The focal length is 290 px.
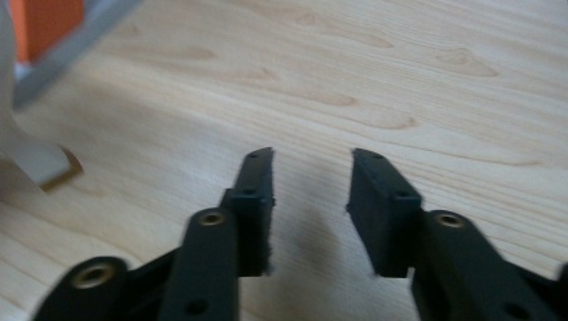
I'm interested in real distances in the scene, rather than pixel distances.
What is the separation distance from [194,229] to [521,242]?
14.0cm

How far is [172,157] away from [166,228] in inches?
1.29

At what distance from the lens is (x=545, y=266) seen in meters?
0.122

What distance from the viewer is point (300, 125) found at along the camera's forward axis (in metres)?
0.147

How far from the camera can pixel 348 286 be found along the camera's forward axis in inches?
4.33

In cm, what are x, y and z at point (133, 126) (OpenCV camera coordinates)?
(-7.1, -1.6, 13.7)

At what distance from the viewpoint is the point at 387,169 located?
0.280ft

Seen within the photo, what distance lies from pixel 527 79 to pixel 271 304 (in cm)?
20.3

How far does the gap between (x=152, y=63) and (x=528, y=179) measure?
20.4cm

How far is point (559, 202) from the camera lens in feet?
0.455

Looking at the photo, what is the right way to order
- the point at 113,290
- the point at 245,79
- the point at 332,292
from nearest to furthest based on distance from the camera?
the point at 113,290
the point at 332,292
the point at 245,79

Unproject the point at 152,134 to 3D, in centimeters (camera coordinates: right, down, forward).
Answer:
(-6.2, -1.2, 13.6)

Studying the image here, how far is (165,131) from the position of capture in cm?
13.8

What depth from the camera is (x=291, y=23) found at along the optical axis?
188 millimetres

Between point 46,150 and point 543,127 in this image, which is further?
point 543,127

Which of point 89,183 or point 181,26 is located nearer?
point 89,183

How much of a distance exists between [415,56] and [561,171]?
0.325ft

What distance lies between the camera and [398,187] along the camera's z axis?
2.96 inches

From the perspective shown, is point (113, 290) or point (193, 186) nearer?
point (113, 290)

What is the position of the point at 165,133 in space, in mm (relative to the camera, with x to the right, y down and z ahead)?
(-56, -13, 137)

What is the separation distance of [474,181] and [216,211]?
0.423 ft

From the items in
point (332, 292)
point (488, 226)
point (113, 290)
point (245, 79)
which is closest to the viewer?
point (113, 290)

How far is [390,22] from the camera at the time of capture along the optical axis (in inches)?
7.85
